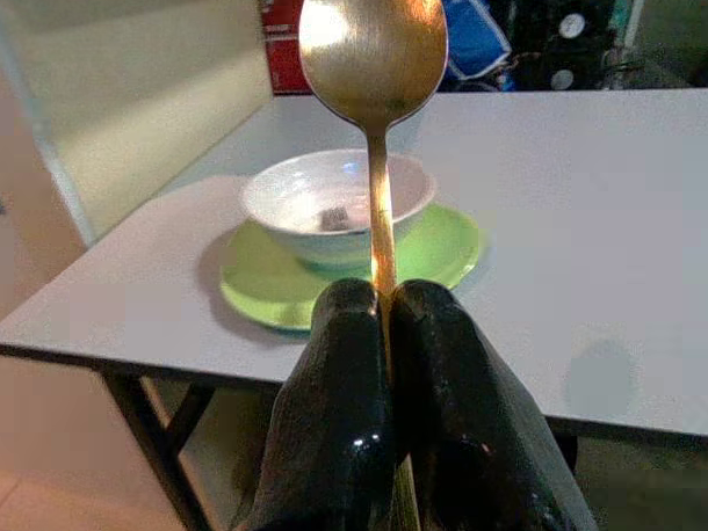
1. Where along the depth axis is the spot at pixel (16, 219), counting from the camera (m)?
Its depth is about 0.453 m.
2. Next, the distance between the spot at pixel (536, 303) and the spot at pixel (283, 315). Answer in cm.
Around 17.4 cm, point to point.
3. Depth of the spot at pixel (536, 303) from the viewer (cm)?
I'd estimate 32.7 cm.
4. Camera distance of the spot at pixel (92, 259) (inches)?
I'd estimate 16.8 in.
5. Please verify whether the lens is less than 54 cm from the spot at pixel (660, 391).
yes
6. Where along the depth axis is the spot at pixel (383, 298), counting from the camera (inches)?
It's about 4.0 in away.
